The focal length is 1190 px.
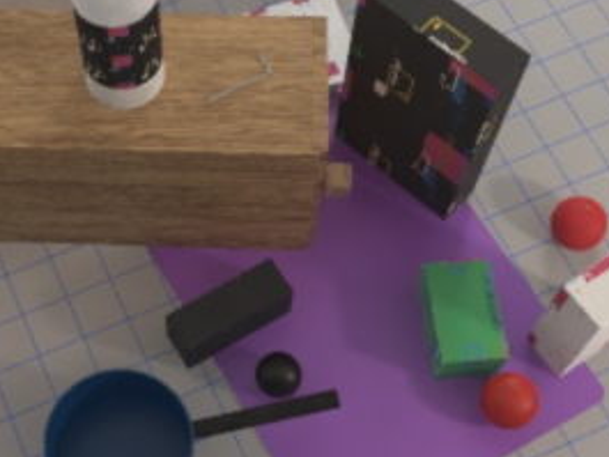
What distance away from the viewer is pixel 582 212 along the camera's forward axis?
1505mm

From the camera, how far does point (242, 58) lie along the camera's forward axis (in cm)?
134.4

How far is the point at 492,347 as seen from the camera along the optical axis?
1.418m

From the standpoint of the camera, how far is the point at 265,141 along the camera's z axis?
1.300m

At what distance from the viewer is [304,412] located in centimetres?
131.9

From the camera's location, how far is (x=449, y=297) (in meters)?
1.442

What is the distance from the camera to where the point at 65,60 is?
1.329 m

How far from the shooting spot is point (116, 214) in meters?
1.430
